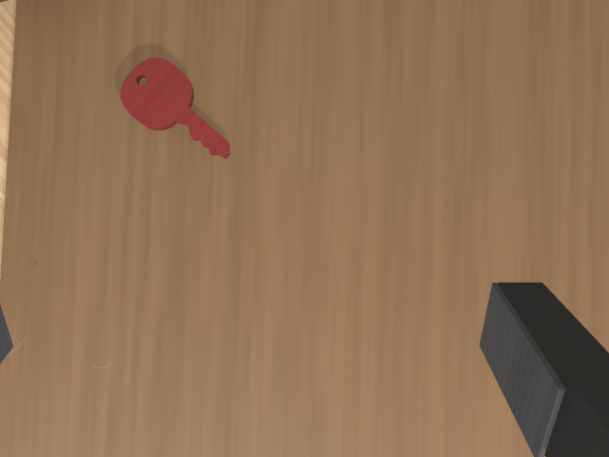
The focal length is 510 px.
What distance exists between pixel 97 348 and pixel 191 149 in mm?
80

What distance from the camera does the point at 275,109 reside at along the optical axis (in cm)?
18.8

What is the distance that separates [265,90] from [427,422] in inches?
5.31

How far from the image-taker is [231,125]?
0.616ft

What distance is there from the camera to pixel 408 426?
183mm

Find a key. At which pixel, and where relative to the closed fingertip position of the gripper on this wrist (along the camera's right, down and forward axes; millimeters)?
(167, 103), offset (-38, -63, 81)

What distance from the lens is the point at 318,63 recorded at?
0.620ft

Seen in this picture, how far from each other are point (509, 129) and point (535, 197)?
27mm

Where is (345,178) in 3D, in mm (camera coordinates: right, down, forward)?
(15, -18, 187)

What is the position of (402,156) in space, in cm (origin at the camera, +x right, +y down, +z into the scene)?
(3.6, -2.7, 18.8)

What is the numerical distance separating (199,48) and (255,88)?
0.026 metres

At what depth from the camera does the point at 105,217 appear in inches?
7.32

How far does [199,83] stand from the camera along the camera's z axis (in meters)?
0.188

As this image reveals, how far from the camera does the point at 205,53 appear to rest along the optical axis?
0.189 metres

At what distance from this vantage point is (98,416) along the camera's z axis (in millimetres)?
183
